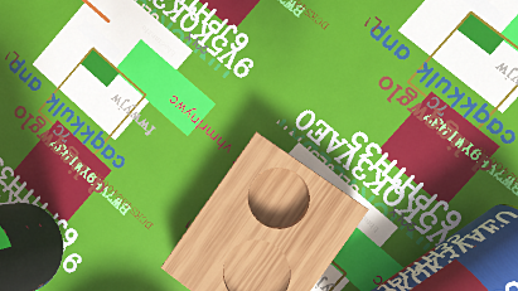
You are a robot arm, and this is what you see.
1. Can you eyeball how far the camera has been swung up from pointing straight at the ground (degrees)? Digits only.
5
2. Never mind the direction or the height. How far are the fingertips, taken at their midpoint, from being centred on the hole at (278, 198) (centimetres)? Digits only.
5
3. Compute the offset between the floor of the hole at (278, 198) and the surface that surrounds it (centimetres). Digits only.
1
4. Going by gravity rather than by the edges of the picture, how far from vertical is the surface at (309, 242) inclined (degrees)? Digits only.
90
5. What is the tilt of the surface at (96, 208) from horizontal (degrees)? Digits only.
0
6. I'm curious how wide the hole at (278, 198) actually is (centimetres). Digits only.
4
